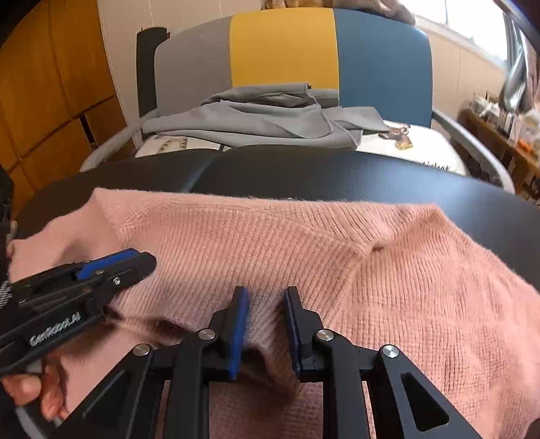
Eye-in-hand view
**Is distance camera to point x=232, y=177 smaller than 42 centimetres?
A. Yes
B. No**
A. Yes

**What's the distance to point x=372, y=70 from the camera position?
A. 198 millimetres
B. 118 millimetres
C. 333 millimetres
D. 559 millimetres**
D. 559 millimetres

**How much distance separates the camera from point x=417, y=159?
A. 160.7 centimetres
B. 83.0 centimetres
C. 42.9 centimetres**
C. 42.9 centimetres

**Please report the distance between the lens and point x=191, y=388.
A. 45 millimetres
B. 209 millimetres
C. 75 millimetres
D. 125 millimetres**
A. 45 millimetres

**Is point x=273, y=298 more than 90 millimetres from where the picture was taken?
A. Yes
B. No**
A. Yes

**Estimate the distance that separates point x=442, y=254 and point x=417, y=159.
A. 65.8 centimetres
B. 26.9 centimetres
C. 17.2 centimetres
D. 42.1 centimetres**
D. 42.1 centimetres

